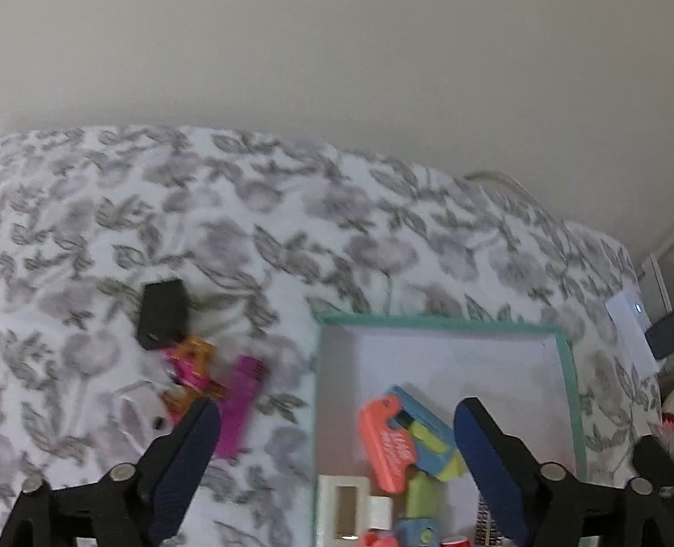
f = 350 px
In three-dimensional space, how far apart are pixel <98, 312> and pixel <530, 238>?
Best guess: 48.3 cm.
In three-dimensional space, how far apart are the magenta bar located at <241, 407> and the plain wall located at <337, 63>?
Best guess: 38.3 cm.
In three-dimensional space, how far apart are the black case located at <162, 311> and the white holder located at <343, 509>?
Best guess: 19.8 cm.
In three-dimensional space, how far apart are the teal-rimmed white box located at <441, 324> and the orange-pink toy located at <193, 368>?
Best guess: 19.8 cm.
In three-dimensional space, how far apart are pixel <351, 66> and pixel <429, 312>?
Best guess: 29.9 cm.
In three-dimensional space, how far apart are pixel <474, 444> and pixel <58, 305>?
Best guess: 36.7 cm.
